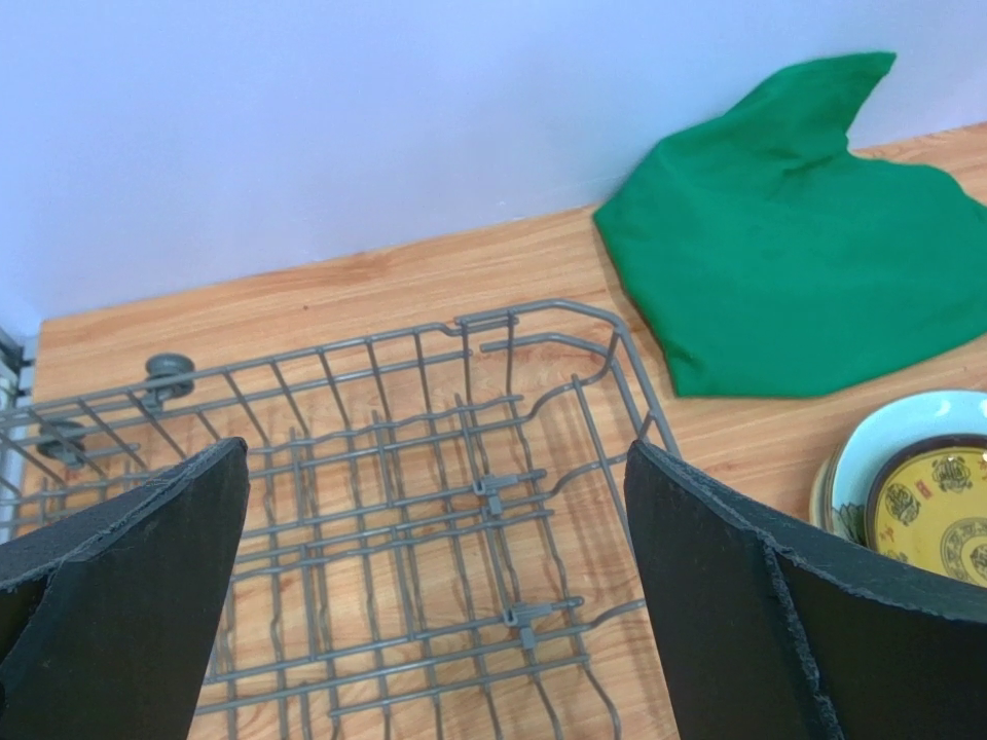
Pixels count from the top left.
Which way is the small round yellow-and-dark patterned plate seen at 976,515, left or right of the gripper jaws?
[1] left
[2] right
2
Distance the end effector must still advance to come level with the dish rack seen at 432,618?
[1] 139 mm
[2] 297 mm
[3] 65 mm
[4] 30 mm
3
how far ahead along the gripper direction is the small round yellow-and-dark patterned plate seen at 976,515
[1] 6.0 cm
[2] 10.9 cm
2
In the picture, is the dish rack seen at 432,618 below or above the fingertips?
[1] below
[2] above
1
